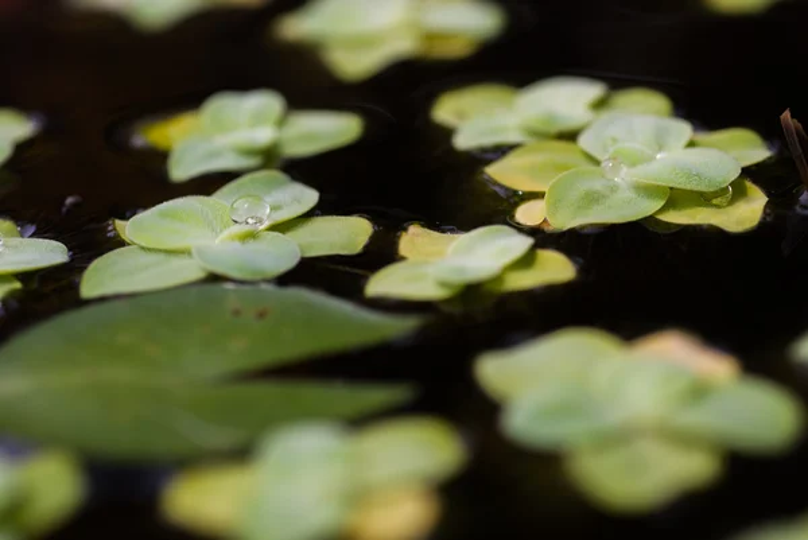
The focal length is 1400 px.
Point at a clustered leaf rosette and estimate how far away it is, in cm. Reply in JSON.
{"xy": [637, 411], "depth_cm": 17.3}
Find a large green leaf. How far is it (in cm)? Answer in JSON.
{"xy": [138, 272], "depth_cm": 21.3}
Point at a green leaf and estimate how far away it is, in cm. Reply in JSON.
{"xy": [641, 471], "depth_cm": 16.9}
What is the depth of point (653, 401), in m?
0.174
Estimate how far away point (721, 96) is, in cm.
26.5
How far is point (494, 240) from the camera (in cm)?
21.0
